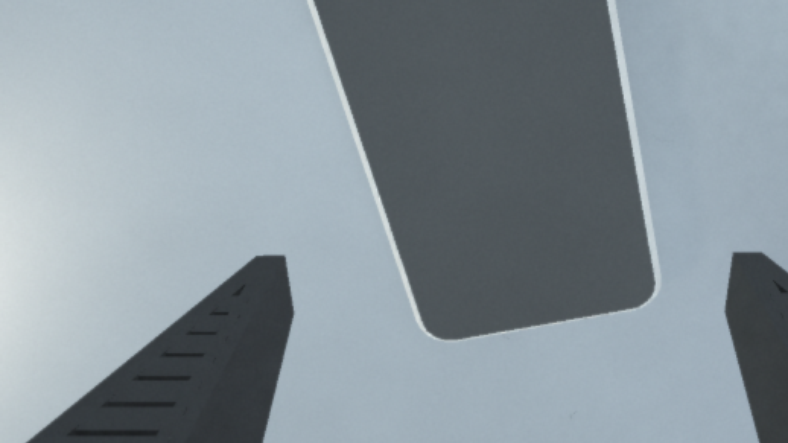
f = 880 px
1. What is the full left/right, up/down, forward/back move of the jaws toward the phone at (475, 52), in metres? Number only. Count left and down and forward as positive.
(0.008, 0.000, 0.096)
